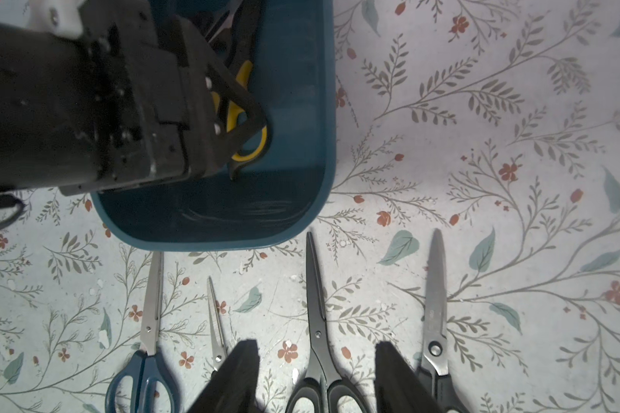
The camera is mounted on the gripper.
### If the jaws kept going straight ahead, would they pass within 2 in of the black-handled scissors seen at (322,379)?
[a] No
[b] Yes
a

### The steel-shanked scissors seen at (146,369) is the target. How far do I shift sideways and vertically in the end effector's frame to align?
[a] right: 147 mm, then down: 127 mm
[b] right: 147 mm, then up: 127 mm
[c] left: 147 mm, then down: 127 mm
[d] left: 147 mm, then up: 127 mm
c

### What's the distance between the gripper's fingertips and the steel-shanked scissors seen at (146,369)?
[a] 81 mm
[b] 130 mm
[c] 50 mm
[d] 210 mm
d

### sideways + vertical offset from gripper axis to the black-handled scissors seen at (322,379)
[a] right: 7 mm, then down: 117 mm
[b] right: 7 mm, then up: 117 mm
a

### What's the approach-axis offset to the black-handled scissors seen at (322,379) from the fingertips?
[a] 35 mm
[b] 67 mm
b

